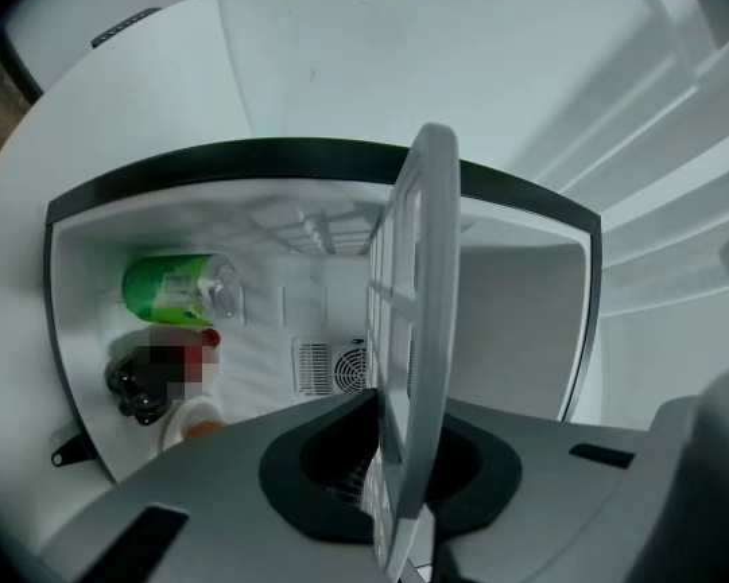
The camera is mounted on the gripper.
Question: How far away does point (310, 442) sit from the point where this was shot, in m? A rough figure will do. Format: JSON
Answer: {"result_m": 0.06}

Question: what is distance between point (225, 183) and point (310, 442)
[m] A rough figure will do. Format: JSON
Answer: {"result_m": 0.13}

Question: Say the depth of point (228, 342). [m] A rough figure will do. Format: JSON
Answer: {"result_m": 0.23}

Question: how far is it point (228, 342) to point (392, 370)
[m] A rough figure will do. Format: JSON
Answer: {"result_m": 0.23}

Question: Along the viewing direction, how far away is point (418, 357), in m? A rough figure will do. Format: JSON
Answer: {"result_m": 0.06}

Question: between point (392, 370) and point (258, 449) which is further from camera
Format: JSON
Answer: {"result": "point (392, 370)"}

